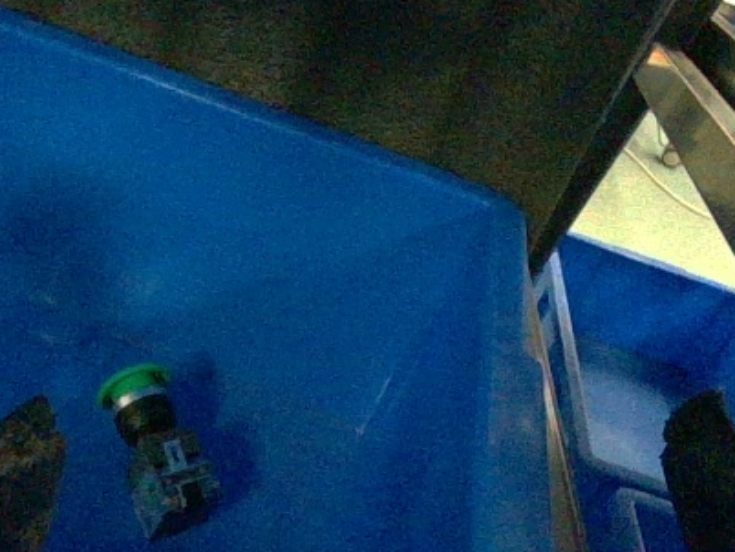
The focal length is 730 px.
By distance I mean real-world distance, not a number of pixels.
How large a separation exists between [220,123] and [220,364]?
0.145 meters

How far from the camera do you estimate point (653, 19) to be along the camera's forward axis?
1.003 feet

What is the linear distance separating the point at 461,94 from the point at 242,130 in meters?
0.098

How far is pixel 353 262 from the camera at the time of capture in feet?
1.158

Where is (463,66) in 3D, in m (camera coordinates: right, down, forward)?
(0.041, -0.091, 0.321)

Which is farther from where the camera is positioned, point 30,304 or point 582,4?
point 30,304

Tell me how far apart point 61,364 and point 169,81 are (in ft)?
0.554

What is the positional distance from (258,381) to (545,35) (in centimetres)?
22.8

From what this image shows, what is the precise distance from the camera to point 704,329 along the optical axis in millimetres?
1017

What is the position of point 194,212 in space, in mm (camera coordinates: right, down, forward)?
(-85, -31, 354)

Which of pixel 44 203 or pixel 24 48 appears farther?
pixel 44 203

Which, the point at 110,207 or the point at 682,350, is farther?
the point at 682,350

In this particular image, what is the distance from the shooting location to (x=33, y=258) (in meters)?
0.394

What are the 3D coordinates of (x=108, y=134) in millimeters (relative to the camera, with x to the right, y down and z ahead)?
(-122, -67, 336)

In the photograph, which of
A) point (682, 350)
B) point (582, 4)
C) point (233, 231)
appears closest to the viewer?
point (582, 4)

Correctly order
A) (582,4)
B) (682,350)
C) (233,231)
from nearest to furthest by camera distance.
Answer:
(582,4), (233,231), (682,350)

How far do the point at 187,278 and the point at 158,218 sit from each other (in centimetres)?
3.7

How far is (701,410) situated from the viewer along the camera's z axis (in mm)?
100

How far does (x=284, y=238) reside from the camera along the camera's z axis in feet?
1.155

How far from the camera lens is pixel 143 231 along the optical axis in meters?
0.366

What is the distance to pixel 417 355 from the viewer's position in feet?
1.158

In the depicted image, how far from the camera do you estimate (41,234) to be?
1.256ft

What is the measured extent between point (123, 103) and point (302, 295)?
12.6 cm
